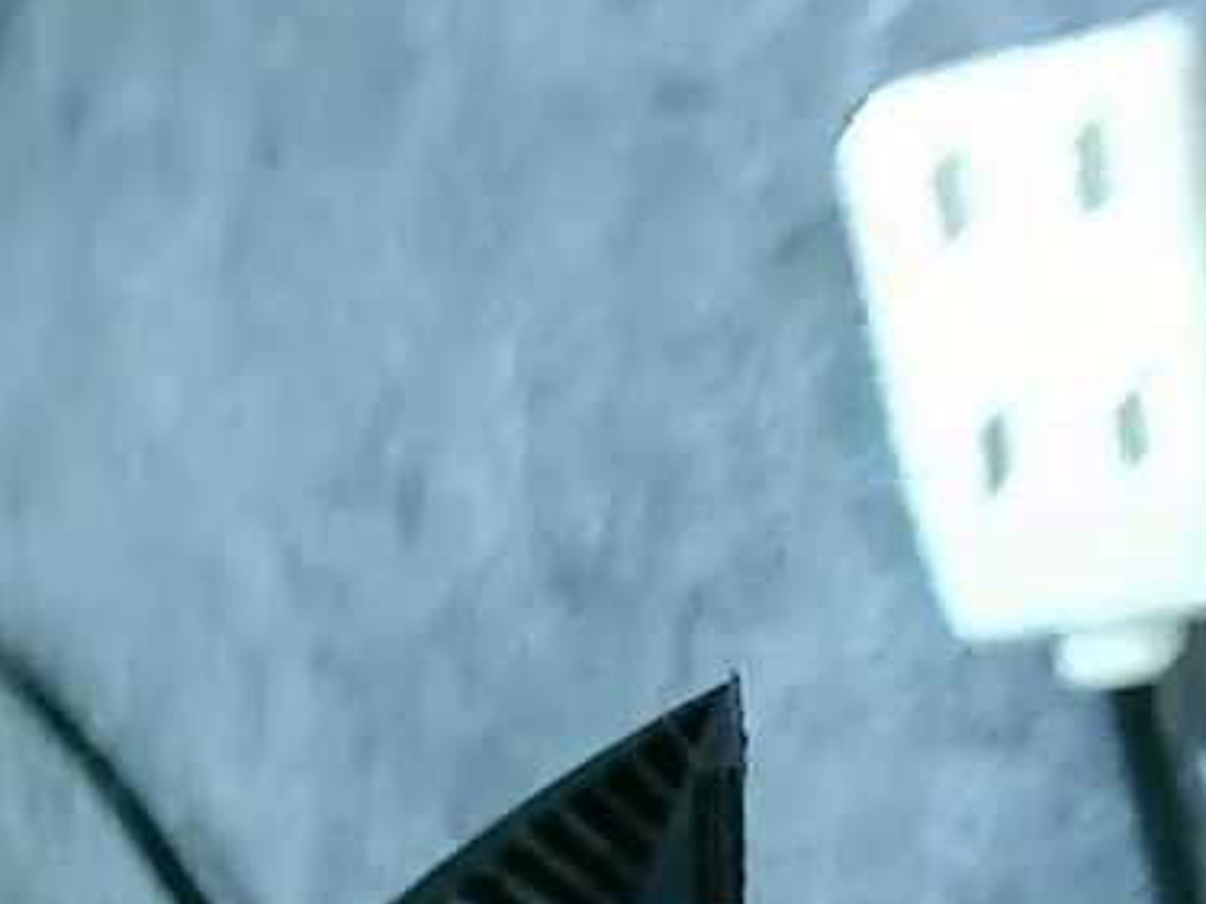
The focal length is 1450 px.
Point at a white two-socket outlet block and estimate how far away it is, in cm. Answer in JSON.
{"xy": [1033, 194], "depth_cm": 12.3}
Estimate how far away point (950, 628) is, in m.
0.157
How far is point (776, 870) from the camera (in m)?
0.173
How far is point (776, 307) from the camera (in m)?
0.154
